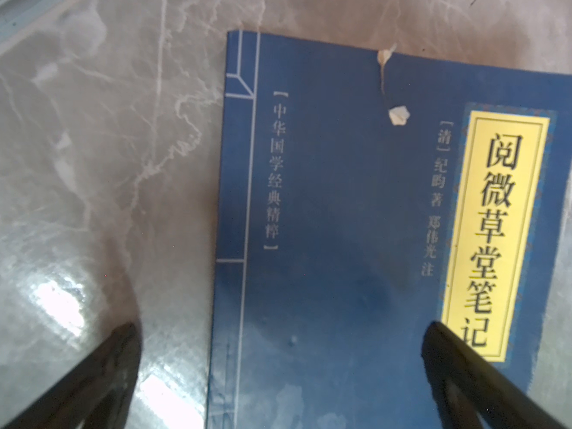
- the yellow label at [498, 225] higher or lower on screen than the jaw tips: Higher.
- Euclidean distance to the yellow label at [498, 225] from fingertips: 9.0 centimeters.
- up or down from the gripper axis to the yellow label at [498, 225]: Up.
